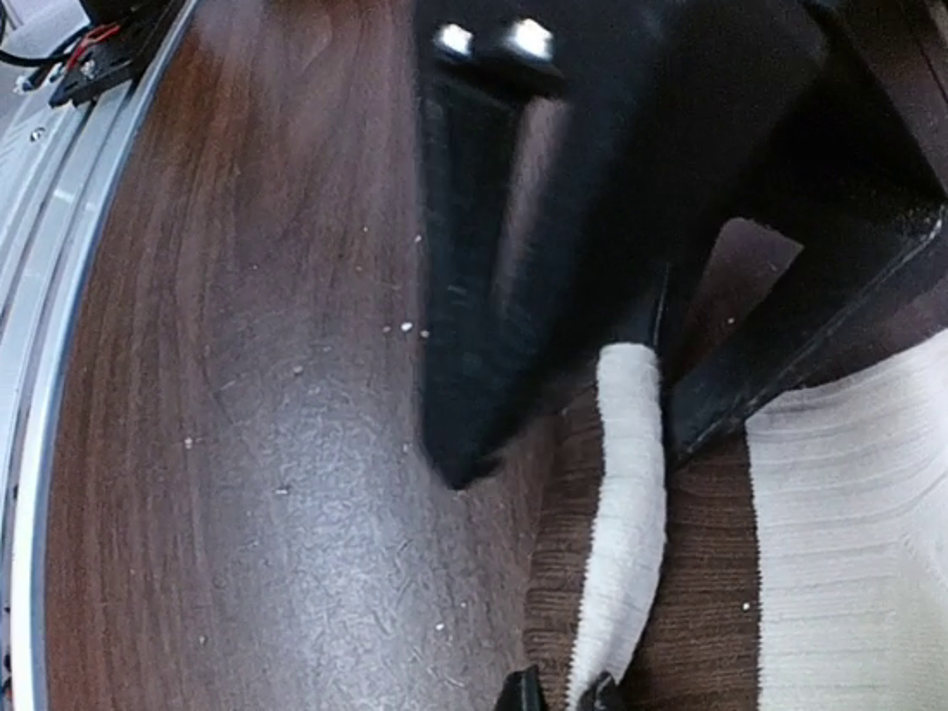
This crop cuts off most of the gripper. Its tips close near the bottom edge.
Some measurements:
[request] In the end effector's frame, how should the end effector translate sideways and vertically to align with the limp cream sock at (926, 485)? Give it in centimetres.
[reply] right by 8.2 centimeters, up by 2.1 centimeters
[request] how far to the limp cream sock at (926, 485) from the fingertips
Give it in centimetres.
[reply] about 9.1 centimeters
